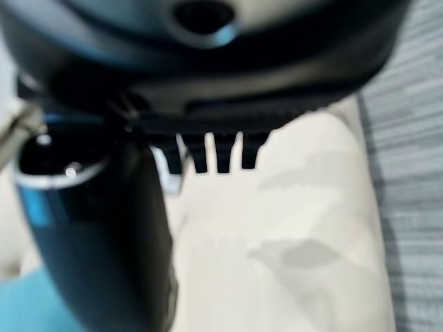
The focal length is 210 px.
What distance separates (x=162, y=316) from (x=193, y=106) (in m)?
0.089

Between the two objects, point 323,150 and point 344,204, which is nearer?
point 344,204

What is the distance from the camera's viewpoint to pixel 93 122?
62 millimetres

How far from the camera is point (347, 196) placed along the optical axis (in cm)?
25.4

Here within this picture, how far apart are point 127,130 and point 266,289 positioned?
24.9 centimetres

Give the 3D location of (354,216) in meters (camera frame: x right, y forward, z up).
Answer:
(0.155, 0.241, -0.051)

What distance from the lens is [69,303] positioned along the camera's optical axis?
0.076 meters

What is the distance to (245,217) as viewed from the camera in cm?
31.5

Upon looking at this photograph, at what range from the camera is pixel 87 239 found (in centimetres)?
6.3

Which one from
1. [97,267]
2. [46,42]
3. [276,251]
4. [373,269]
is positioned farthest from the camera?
[276,251]

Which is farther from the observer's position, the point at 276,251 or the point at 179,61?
the point at 276,251

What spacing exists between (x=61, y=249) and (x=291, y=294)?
0.235 meters

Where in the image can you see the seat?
(290, 229)

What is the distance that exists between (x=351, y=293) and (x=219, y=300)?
15.9cm

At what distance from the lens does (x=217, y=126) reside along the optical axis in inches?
2.93

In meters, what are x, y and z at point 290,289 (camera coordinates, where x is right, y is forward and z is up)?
(0.077, 0.232, -0.130)

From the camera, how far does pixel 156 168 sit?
83mm

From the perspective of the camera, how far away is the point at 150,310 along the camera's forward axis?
0.281 feet
